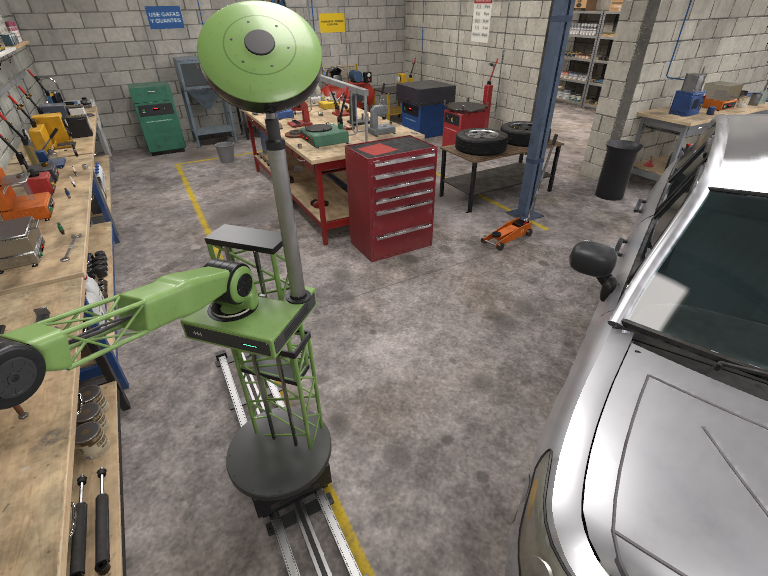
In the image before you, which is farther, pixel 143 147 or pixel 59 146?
pixel 143 147

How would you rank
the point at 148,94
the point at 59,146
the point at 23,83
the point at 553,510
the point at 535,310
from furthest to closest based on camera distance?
the point at 148,94, the point at 23,83, the point at 59,146, the point at 535,310, the point at 553,510

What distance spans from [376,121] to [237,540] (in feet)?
12.336

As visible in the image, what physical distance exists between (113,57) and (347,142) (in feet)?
16.227

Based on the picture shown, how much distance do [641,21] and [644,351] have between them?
15.809 feet

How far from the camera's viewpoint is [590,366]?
1.536 metres

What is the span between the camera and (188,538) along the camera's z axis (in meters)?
1.944

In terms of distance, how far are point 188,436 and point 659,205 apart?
2.977 meters

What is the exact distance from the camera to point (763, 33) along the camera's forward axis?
556.7cm

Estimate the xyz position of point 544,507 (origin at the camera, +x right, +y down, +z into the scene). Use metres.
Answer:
(0.464, 0.635, 1.230)

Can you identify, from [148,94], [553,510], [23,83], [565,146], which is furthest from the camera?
[565,146]

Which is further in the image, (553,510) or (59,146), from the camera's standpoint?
(59,146)

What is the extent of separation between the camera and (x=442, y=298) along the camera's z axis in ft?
11.418

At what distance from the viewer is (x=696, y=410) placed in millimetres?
1316

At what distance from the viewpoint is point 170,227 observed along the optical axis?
15.249ft

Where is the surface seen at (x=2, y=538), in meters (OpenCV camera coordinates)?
(-0.993, 0.652, 1.106)

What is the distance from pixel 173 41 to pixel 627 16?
6453 millimetres

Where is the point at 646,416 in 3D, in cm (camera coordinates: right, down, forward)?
(82.8, 40.5, 134.0)

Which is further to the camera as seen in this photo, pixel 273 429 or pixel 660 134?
pixel 660 134

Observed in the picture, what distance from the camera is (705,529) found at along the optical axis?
109.1 centimetres

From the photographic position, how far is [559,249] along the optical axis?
4.133 meters

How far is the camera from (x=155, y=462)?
7.443 ft

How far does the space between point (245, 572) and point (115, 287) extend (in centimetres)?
281.3
